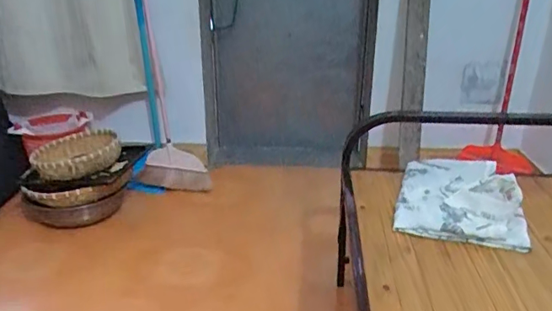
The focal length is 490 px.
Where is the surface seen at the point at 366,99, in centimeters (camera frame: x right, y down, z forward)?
(42.5, -26.6, 230.7)

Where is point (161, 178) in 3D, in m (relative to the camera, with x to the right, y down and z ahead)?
(-0.497, 0.099, 2.121)

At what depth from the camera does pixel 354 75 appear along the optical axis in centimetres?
248.6

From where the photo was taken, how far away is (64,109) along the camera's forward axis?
2361 mm

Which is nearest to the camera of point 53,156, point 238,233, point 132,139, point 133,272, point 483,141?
point 133,272

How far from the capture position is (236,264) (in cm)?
162.6

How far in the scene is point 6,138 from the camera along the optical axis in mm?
2302

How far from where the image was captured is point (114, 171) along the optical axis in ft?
5.90

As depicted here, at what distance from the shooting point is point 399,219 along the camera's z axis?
102.2 centimetres

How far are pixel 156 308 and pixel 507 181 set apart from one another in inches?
39.66

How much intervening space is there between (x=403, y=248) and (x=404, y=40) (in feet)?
3.44

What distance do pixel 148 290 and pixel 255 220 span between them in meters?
0.51

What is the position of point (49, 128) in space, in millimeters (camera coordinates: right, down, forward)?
(-1089, -130, 2350)

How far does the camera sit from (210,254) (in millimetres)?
1659

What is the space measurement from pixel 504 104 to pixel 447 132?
30.3cm

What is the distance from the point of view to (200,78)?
216.7 centimetres

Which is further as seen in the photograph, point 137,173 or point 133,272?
point 137,173

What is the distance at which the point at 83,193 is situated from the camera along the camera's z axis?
5.755 ft

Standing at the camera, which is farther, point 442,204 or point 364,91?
point 364,91

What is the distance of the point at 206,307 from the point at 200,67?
1.00 metres

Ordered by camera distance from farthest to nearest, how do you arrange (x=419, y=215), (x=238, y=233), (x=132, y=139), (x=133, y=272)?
(x=132, y=139), (x=238, y=233), (x=133, y=272), (x=419, y=215)

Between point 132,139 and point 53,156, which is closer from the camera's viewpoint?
point 53,156

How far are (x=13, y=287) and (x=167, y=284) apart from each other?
497mm
